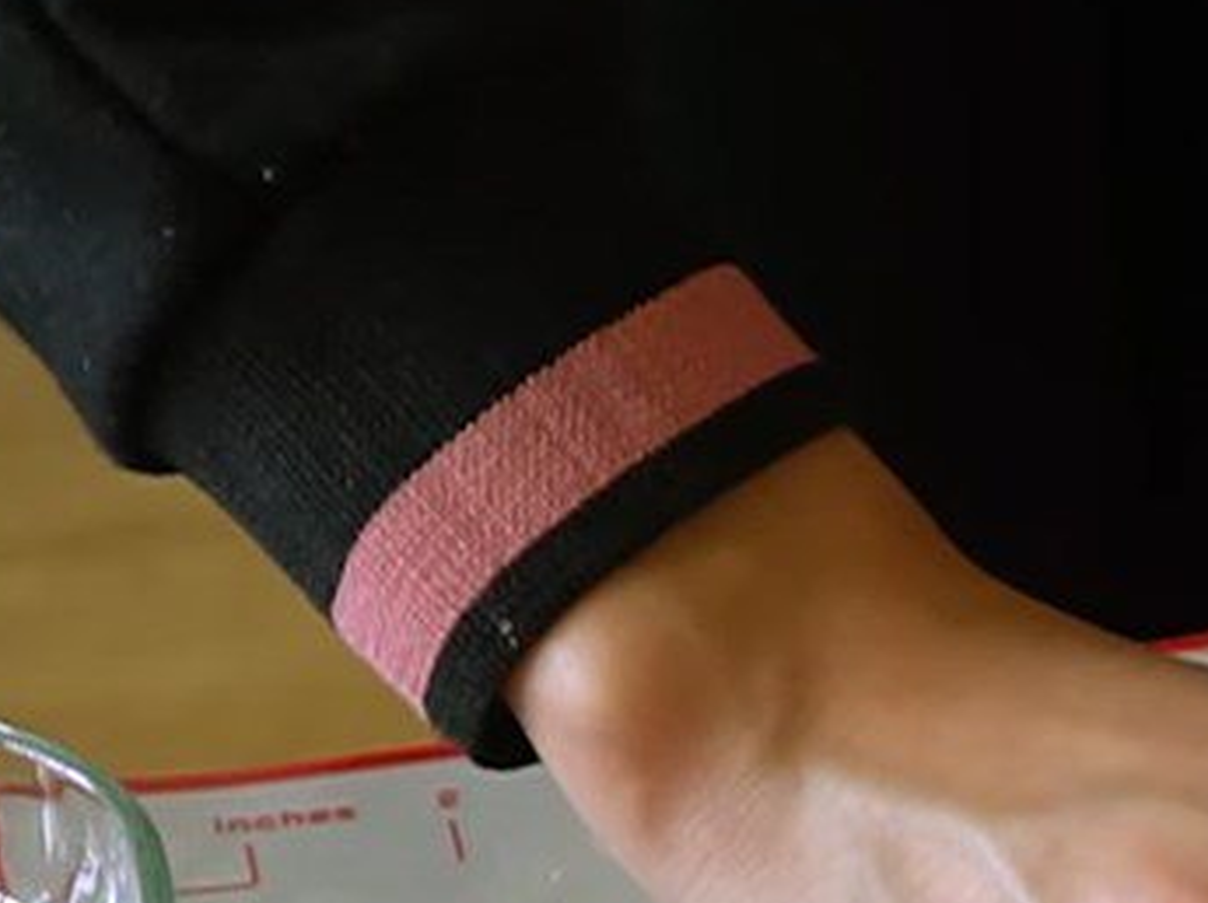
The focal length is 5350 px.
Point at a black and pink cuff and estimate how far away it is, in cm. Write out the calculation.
Position in the image: (568, 491)
Endpoints: (369, 663), (775, 309)
Span in pixels = sqrt((775 - 369)^2 + (663 - 309)^2) = 539 px
Physical span: about 7.3 cm
Depth = focal length * physical span / span in pixels = 5350 * 7.3 / 539 = 72.5 cm
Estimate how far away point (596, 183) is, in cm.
73.9
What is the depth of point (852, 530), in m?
0.739
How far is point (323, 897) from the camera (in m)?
0.842
